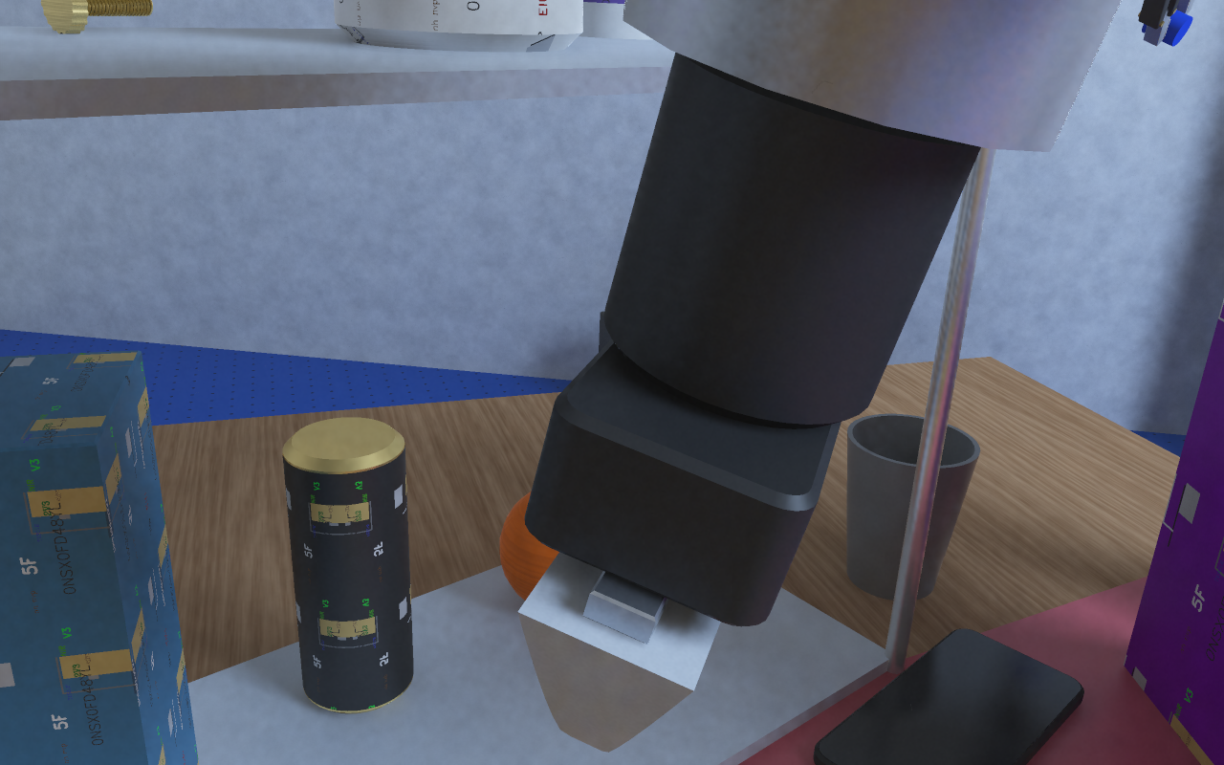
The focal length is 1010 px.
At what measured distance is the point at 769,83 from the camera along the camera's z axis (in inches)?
5.41

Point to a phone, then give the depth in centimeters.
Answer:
[957, 710], 49.8 centimeters

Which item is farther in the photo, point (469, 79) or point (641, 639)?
point (469, 79)

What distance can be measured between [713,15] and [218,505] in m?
0.619

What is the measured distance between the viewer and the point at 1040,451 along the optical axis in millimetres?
811

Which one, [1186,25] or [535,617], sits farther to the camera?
[1186,25]

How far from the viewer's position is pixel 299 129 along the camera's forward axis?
2814mm

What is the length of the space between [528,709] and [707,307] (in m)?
0.368

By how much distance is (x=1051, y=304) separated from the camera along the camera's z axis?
2.698m

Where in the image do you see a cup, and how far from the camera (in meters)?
[891,495], 0.571 meters

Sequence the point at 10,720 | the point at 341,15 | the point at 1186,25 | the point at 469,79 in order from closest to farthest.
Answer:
the point at 469,79, the point at 10,720, the point at 341,15, the point at 1186,25

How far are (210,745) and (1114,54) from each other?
8.642ft

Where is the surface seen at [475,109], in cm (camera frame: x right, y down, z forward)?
(-36.9, -73.9, 272.5)

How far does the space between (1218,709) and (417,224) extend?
2.609 meters

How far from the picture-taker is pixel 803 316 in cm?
16.2

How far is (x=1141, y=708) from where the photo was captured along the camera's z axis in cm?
51.8

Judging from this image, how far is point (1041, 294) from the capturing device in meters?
2.692

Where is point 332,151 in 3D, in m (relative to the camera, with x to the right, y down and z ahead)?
(-0.784, -0.647, 2.824)

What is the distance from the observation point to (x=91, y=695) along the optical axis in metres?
0.296
